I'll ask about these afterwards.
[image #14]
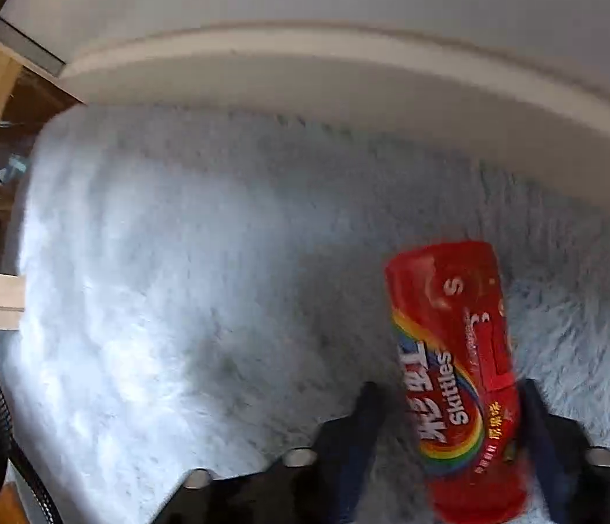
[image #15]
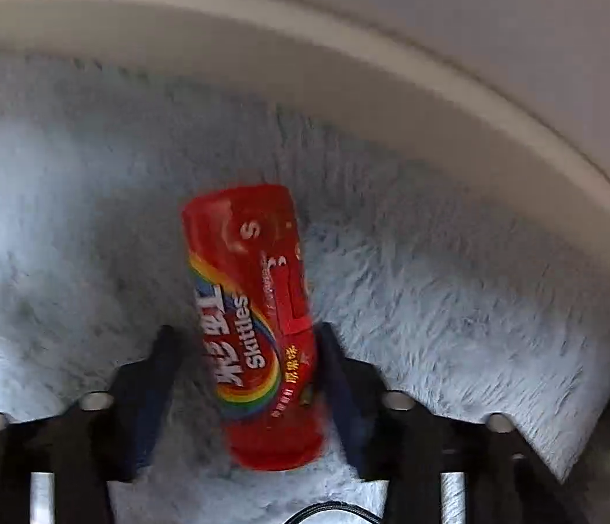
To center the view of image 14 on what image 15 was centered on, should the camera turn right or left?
Right.
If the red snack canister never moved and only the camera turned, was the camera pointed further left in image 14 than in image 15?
Yes.
